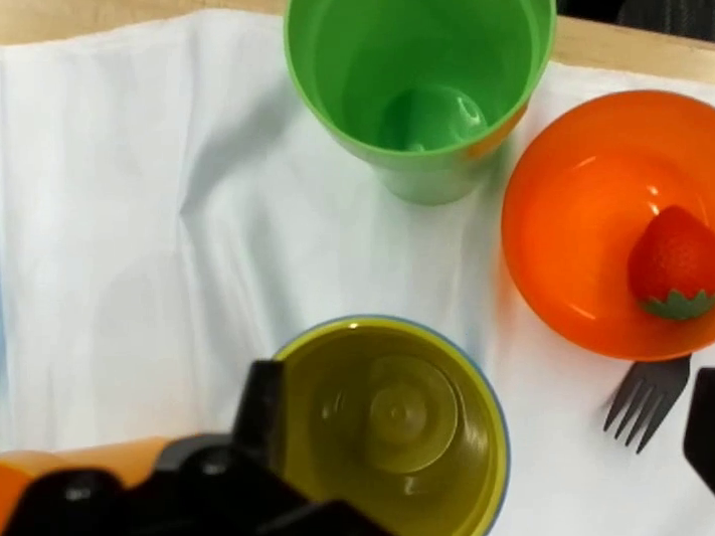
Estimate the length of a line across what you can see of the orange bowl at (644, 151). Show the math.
Real size: about 12.1 cm
Opposite edges: (629, 358), (658, 91)
Apparent size = sqrt((658 - 629)^2 + (358 - 91)^2) = 269 px
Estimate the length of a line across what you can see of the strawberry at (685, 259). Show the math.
Real size: about 4.4 cm
Opposite edges: (647, 311), (708, 229)
Apparent size = sqrt((708 - 647)^2 + (311 - 229)^2) = 102 px
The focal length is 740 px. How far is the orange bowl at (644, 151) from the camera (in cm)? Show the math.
Distance = focal length * real size / apparent size = 740 * 12.1 / 269 = 33.3 cm
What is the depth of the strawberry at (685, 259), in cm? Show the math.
Distance = focal length * real size / apparent size = 740 * 4.4 / 102 = 31.9 cm
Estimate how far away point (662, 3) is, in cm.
121.7
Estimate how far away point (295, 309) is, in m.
0.390
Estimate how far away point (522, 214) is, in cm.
35.7
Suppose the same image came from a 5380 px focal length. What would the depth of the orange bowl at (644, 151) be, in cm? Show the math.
Distance = focal length * real size / apparent size = 5380 * 12.1 / 269 = 242.0 cm
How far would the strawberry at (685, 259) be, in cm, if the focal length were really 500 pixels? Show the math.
Distance = focal length * real size / apparent size = 500 * 4.4 / 102 = 21.6 cm
